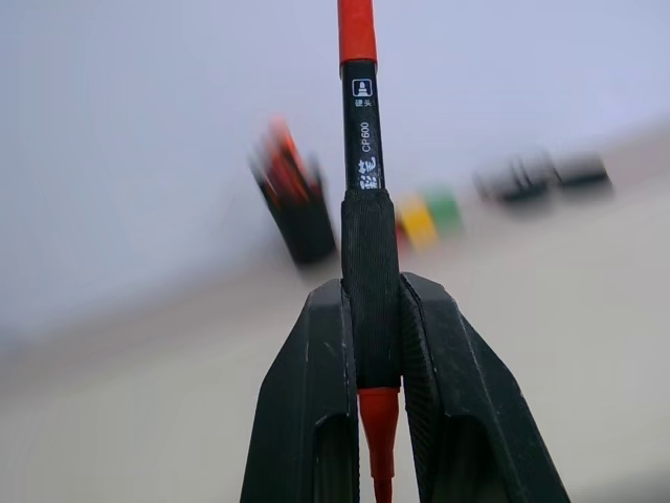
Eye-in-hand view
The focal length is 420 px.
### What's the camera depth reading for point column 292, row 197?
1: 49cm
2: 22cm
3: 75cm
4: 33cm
1

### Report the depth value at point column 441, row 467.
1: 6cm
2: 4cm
1

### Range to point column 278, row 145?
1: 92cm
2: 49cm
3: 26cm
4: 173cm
2

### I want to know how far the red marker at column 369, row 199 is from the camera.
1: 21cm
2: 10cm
2

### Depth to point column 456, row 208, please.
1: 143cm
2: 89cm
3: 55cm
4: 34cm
3

